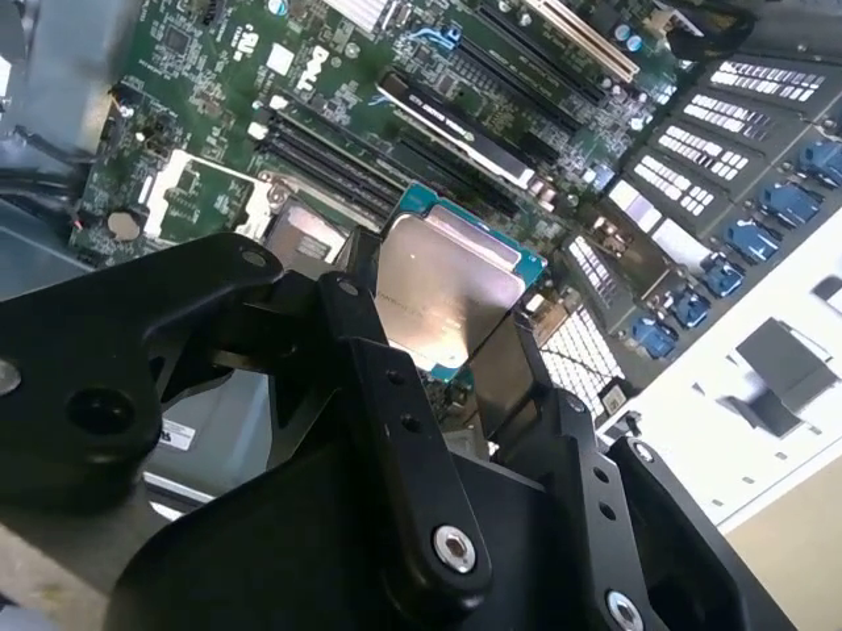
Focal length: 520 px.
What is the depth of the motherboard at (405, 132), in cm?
32.1
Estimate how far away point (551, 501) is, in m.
0.09
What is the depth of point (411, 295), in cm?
14.6
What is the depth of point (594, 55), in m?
0.29
